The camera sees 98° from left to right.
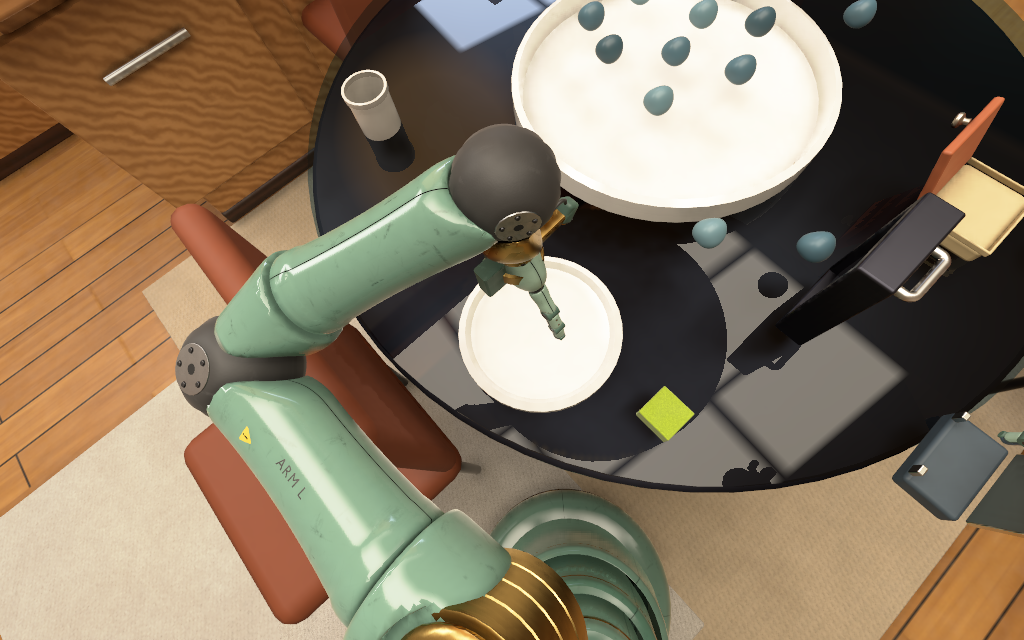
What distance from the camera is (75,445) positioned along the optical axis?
1.47 m

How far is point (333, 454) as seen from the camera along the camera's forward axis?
0.951 ft

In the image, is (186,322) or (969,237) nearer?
(969,237)

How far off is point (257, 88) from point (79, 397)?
1.21 m

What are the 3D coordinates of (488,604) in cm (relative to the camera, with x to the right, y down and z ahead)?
(-1.2, 15.1, 23.7)

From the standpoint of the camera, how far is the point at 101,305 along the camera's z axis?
1.65 m

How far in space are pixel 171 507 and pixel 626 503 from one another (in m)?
1.36

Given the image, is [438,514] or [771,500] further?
[771,500]

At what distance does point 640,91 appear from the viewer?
0.81 meters

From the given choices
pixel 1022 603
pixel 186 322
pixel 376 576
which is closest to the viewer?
pixel 376 576

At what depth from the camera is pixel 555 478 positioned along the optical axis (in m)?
1.30

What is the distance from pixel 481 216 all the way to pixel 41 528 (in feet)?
6.37

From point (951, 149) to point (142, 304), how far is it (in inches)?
86.63

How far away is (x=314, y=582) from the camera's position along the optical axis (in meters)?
0.81

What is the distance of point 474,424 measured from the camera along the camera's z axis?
670mm

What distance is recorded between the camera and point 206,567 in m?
1.29

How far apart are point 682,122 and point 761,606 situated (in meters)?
1.20

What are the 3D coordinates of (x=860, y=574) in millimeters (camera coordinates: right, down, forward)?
(906, 662, 1162)

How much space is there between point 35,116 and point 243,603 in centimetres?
210.5

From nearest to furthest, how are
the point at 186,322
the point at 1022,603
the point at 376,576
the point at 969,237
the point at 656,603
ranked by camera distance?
the point at 376,576 → the point at 969,237 → the point at 656,603 → the point at 1022,603 → the point at 186,322

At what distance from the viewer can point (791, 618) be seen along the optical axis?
1.14 m

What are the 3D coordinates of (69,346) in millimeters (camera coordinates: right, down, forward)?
(-1585, 95, 1601)

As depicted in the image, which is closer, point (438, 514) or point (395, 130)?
point (438, 514)
